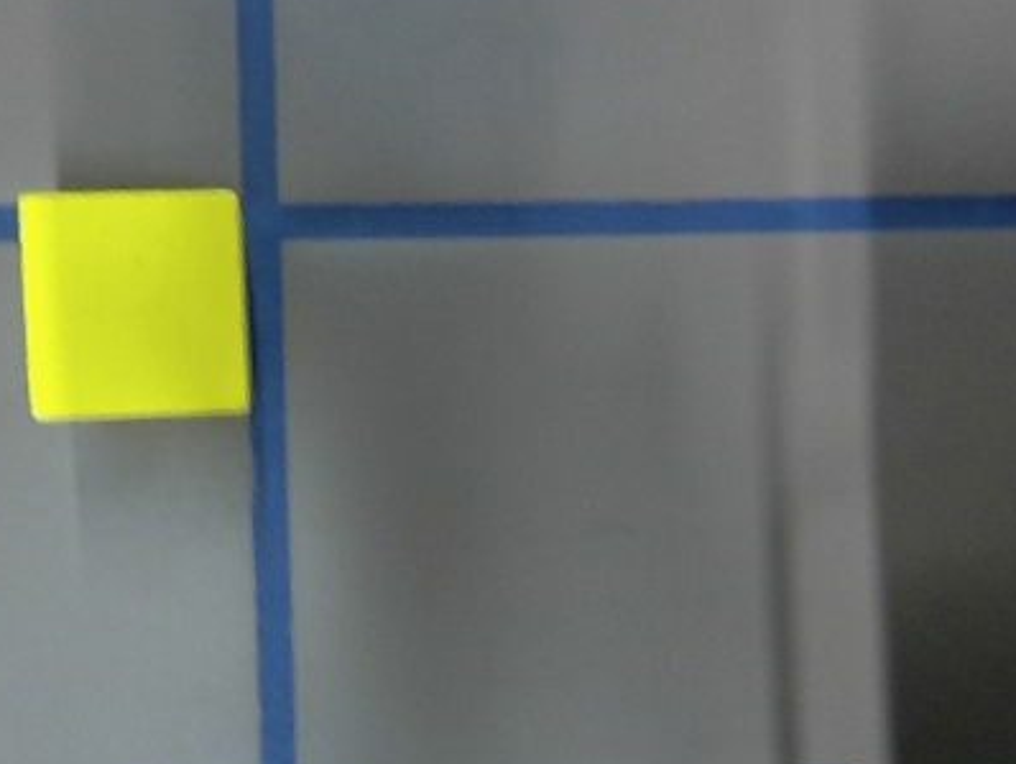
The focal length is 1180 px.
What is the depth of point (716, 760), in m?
0.339
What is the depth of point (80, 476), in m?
0.321
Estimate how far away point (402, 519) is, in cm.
32.9
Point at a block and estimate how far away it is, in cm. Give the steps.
Location: (134, 272)
Edges: (130, 189), (138, 417)
Size in pixels = √((138 - 130)² + (417 - 189)²) = 228 px
Real size ≈ 5.2 cm
Depth = focal length × real size / size in pixels = 1180 × 5.2 / 228 = 26.9 cm
